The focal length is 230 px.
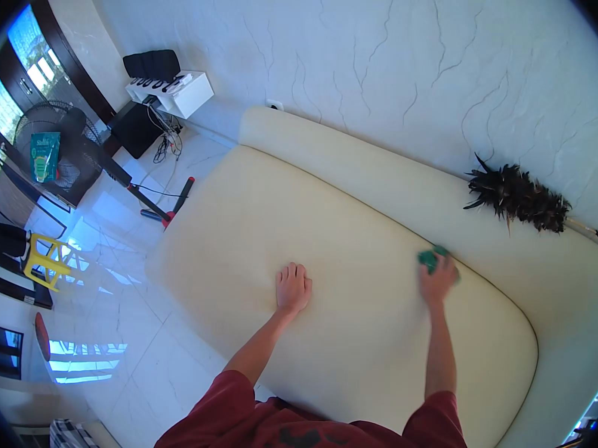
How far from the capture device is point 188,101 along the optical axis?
2.817 ft

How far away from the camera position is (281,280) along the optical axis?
605 mm

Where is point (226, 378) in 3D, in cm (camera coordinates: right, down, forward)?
(-12.7, 26.9, 31.9)

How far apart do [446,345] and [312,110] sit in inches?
31.83

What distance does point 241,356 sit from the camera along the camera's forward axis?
388 millimetres

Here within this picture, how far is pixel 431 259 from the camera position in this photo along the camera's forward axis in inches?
22.09

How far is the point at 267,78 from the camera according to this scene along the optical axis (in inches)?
27.72

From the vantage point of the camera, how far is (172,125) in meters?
1.455

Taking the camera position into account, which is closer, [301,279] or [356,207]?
[301,279]

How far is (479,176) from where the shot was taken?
43.8cm

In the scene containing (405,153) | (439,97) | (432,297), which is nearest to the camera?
(439,97)

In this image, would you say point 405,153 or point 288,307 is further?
point 405,153

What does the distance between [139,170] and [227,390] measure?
1722 millimetres

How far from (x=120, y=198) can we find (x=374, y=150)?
5.937 ft

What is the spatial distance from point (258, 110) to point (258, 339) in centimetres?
80.8

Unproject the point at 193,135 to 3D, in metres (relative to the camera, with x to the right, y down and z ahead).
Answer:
(-0.738, -0.622, 1.402)

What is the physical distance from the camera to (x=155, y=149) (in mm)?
1409

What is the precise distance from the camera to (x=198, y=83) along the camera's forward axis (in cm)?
83.0

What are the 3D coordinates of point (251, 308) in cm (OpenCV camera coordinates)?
(-14.7, 26.0, 66.7)

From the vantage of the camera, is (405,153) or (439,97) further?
(405,153)

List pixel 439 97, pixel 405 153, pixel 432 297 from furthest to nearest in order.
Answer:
pixel 405 153, pixel 432 297, pixel 439 97

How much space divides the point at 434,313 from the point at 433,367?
0.154 m

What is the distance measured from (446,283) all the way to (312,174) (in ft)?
1.805
